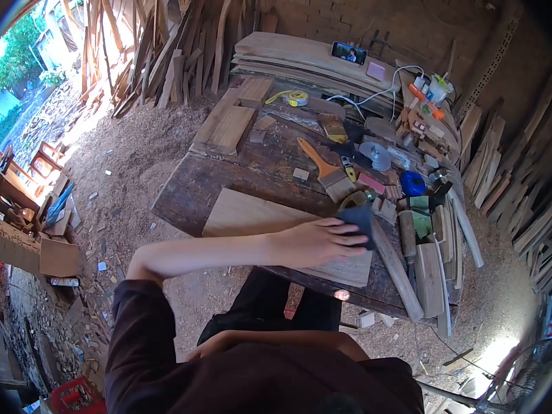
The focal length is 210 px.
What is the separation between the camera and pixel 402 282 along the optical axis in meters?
0.355

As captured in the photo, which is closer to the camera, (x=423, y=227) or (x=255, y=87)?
(x=423, y=227)

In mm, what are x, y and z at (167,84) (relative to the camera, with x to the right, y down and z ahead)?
(-1066, -1218, 1636)

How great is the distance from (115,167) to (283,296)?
5.888ft

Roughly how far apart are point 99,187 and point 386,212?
198.6 centimetres

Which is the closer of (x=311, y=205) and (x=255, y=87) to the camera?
(x=311, y=205)

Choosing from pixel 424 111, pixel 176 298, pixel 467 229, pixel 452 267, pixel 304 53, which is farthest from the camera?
pixel 176 298

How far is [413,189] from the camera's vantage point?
17.48 inches

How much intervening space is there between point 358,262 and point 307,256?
10.7 centimetres

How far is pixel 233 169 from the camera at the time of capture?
1.529ft

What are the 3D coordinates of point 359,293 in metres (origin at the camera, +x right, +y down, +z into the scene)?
(0.166, 0.170, 0.372)

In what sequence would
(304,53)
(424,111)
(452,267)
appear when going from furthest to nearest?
1. (304,53)
2. (424,111)
3. (452,267)

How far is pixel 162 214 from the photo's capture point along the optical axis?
0.417 meters

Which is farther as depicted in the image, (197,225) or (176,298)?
(176,298)

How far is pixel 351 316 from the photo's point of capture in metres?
1.127

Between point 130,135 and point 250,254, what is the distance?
2055 mm

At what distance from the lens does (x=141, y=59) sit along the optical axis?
1.689 m

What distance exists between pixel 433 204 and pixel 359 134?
0.952 ft

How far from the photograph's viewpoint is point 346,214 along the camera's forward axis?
1.244ft

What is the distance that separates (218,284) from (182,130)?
4.210 feet

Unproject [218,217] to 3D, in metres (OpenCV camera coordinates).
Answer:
(-0.103, 0.018, 0.369)

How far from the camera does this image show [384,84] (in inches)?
28.71

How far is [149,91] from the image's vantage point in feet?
5.699
